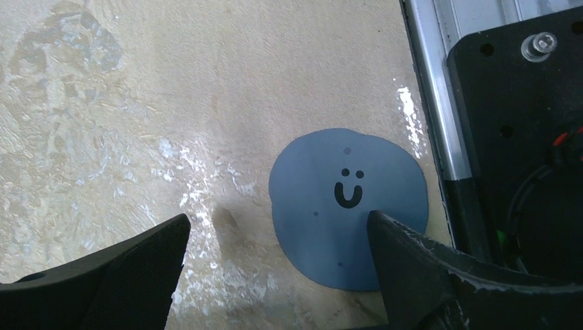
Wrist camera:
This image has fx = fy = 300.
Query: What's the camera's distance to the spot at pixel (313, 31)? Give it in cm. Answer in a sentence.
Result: From the viewpoint of this photo, the spot at pixel (313, 31) is 16.2 cm away.
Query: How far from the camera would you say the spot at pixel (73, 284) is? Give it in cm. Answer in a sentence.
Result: The spot at pixel (73, 284) sits 7.0 cm from the camera.
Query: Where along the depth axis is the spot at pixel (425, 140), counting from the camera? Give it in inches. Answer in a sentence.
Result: The z-distance from the camera to the spot at pixel (425, 140) is 6.1 in.
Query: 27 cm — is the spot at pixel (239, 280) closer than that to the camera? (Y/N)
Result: Y
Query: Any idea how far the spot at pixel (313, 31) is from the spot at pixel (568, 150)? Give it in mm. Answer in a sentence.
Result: The direct distance between the spot at pixel (313, 31) and the spot at pixel (568, 150) works out to 134 mm.
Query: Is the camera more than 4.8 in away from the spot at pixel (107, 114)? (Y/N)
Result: Y
